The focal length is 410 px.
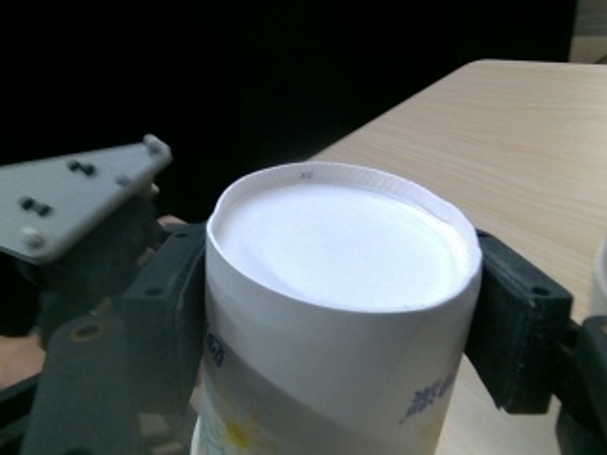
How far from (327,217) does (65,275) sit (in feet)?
0.353

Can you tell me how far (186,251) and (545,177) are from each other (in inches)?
14.61

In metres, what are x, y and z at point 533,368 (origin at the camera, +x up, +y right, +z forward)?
(-0.025, 0.041, 0.074)

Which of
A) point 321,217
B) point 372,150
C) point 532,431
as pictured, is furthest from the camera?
point 372,150

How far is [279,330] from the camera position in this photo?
6.5 centimetres

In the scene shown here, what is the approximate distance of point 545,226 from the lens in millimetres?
322

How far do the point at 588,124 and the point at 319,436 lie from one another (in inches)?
17.83

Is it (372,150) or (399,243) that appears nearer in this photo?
(399,243)

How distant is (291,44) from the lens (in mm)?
819

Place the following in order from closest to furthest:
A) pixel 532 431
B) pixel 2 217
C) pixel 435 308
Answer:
pixel 435 308, pixel 2 217, pixel 532 431

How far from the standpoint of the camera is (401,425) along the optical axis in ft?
0.236

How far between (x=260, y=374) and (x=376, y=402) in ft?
0.064

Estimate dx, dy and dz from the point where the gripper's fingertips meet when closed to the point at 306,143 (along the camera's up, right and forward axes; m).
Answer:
(0.193, 0.000, 0.802)

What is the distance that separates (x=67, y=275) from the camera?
0.469 ft

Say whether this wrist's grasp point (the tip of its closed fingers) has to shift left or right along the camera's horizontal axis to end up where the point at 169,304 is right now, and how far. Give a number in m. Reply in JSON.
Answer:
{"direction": "left", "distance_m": 0.027}

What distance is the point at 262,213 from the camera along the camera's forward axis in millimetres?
85

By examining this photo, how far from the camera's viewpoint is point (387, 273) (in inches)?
2.91

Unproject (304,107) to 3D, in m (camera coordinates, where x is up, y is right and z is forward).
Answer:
(0.258, 0.001, 0.882)

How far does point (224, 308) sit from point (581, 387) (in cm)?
6.0

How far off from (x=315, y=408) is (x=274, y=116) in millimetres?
830

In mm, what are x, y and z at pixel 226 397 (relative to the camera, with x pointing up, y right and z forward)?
(-32, -14, 76)

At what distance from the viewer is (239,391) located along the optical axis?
7.3 centimetres

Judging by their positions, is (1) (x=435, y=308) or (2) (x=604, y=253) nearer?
(1) (x=435, y=308)

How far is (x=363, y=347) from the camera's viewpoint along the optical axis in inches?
2.50

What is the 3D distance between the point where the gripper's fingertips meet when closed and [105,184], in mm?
85

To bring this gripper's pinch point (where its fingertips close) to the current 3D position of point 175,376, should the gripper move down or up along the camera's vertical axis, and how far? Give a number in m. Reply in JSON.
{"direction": "down", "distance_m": 0.019}

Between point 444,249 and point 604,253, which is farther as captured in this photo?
point 604,253
